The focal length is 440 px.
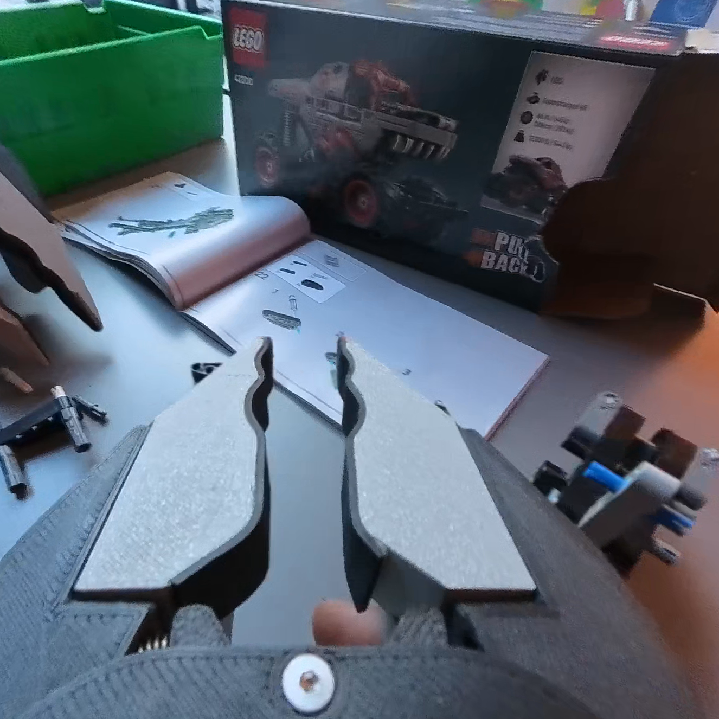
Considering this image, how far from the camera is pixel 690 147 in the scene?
250mm

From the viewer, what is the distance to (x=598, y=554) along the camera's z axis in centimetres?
7.3

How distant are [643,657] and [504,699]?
0.074ft

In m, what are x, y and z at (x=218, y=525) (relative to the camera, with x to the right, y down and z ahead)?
(-0.024, 0.028, 0.069)

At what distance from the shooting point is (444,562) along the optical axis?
68mm

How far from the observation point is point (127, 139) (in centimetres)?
40.2

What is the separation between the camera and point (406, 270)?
33.6 cm

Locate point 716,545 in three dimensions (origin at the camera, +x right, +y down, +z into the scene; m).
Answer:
(0.149, 0.081, 0.204)

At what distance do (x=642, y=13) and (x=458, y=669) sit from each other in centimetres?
41.7

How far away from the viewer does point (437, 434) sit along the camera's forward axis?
0.10 meters

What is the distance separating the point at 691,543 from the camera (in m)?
0.20

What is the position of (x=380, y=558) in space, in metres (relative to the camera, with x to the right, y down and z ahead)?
(0.002, 0.032, 0.068)

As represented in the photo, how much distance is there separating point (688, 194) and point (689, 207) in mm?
12

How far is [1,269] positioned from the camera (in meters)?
0.29

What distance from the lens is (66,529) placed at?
2.54 inches
